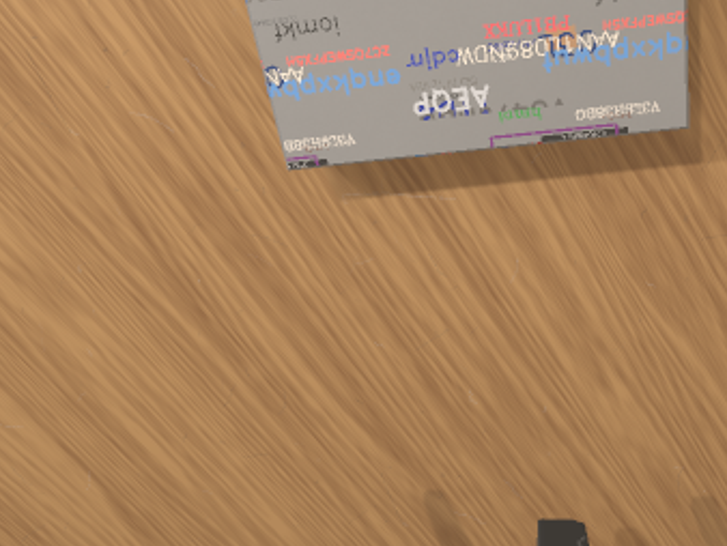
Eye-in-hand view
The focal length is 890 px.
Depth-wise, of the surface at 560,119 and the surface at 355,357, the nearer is the surface at 560,119.
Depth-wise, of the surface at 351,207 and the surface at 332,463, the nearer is the surface at 351,207.
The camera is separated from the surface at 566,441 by 27 centimetres.
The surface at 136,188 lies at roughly 25 centimetres from the camera.
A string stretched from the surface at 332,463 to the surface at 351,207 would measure 9 centimetres.
